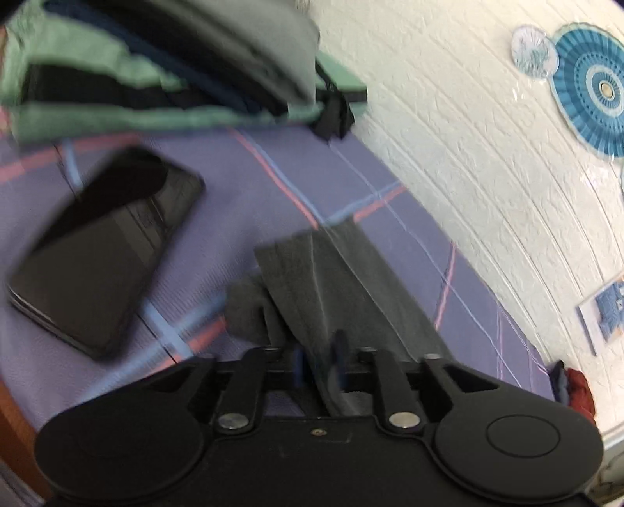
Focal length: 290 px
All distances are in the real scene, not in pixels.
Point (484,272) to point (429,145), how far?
Approx. 30.6 cm
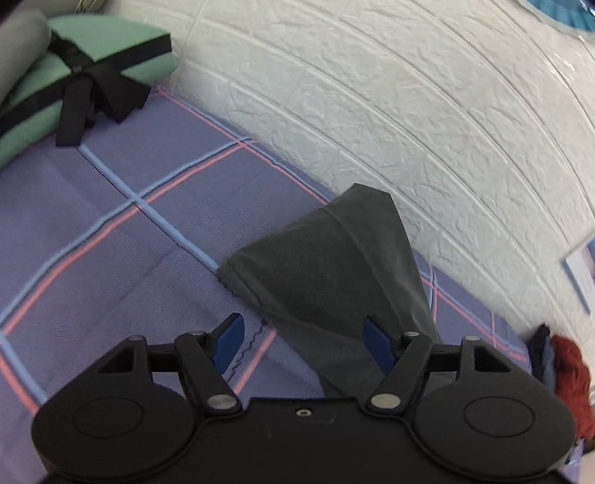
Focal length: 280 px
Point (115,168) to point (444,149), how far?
Approx. 37.6 cm
